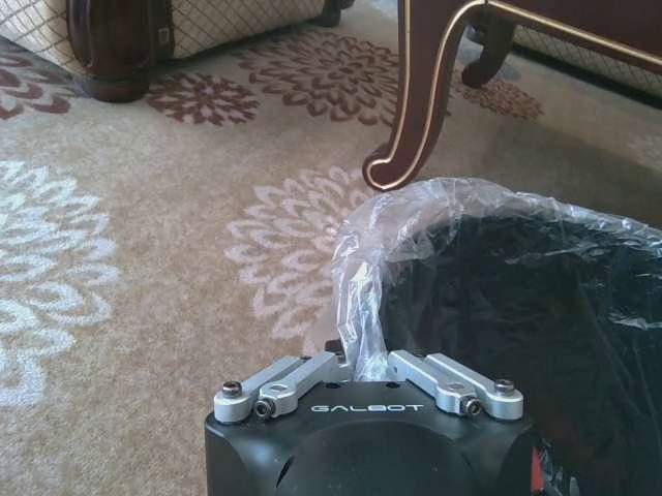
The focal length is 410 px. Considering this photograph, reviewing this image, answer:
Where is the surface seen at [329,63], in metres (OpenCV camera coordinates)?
(-0.008, -0.503, 1.066)

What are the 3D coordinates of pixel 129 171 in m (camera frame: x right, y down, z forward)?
(-0.302, -0.125, 0.603)

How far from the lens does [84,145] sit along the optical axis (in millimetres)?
621

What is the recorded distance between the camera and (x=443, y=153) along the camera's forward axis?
33.54 inches

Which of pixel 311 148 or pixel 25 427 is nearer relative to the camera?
pixel 25 427

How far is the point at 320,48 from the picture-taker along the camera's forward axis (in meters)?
1.129

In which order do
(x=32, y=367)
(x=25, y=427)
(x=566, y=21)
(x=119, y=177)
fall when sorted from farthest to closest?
(x=119, y=177), (x=566, y=21), (x=32, y=367), (x=25, y=427)

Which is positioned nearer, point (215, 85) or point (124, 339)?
point (124, 339)

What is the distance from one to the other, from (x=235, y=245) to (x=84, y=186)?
22.9 cm

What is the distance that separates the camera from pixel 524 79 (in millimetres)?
1345

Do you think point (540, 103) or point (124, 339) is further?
point (540, 103)

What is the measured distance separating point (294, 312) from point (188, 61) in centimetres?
69.9

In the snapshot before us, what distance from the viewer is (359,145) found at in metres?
0.805

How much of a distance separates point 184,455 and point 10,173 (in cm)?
45.9

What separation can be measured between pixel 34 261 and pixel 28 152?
0.731 feet

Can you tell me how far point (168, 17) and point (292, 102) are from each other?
27.4 centimetres

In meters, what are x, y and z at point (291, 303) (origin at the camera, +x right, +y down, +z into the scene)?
(-0.051, 0.060, 0.500)

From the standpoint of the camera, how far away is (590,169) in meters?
0.960

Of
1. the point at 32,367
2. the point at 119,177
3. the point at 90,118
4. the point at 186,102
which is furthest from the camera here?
the point at 186,102

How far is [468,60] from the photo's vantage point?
1276 millimetres

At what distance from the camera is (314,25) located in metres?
1.249

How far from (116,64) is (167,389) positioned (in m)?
0.558

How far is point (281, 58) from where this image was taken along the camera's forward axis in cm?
102.5
